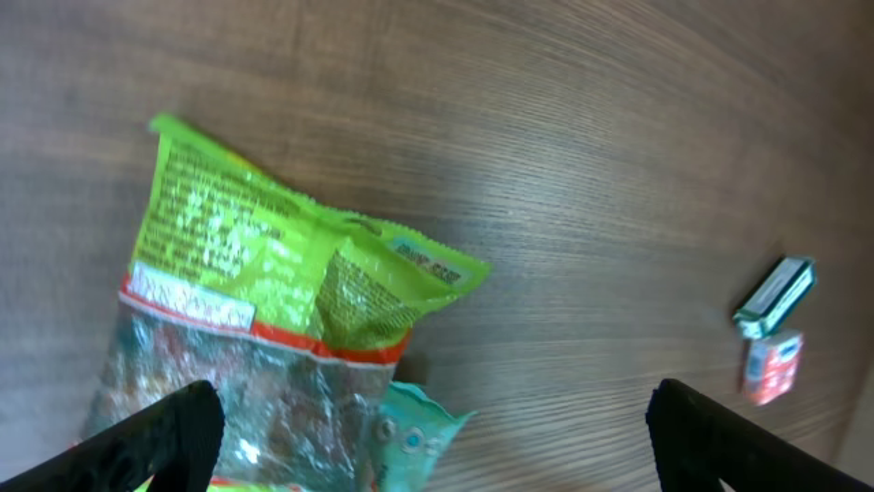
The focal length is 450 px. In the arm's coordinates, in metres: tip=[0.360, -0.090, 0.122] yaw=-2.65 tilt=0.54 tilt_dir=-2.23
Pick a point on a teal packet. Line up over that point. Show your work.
Teal packet: at (417, 428)
Spot straight below the gripper: (322, 282)
Gap right in the image ≈ 0.051 m
Gap up in the image ≈ -0.094 m
Image right, in the arm's axes = (cos(yaw), sin(yaw)) = (cos(-2.65), sin(-2.65)) = (-0.882, -0.472)
Image up, in the arm's axes = (-sin(yaw), cos(yaw)) = (0.472, -0.882)
Move = gap right · image right + gap up · image up = 0.051 · (-0.882, -0.472) + (-0.094) · (0.472, -0.882) = (-0.089, 0.059) m
Target = tip + move = (0.360, -0.090) + (-0.089, 0.059) = (0.271, -0.031) m
Distance to move = √((-0.089)² + 0.059²) = 0.107 m
Lined up before moving (within 0.02 m)? 0.107 ≥ 0.02, so no
